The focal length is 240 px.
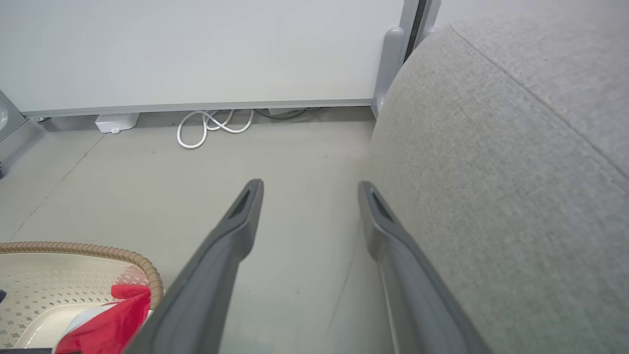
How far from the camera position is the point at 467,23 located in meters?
0.205

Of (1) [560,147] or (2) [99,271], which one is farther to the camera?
(2) [99,271]

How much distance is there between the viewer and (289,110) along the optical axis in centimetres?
69.7

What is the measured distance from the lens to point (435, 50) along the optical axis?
211 millimetres

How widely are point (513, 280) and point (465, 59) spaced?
15.3 cm

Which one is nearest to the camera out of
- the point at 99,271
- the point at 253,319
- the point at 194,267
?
the point at 194,267

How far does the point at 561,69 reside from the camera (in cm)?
12.2

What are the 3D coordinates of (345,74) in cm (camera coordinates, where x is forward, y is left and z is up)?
(55.3, -7.5, 23.3)

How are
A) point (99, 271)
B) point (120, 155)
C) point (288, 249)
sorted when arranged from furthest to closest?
point (120, 155) > point (288, 249) > point (99, 271)

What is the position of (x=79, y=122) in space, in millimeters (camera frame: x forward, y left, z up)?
(678, 684, 157)

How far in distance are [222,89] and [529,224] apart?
1.976ft

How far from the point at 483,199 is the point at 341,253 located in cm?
31.7

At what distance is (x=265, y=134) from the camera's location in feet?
2.072

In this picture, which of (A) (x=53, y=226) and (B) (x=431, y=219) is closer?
(B) (x=431, y=219)

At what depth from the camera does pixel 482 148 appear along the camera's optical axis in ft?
0.438

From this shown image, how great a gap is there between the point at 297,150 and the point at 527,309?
0.527 metres

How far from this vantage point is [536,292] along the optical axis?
9.1cm

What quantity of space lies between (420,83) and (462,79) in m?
0.046

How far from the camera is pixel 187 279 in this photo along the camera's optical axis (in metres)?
0.063

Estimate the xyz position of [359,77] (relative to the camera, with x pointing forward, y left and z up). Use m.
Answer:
(0.560, -0.110, 0.229)

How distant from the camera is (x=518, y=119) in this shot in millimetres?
122

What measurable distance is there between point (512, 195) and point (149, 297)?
354mm

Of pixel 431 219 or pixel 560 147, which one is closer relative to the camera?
pixel 560 147
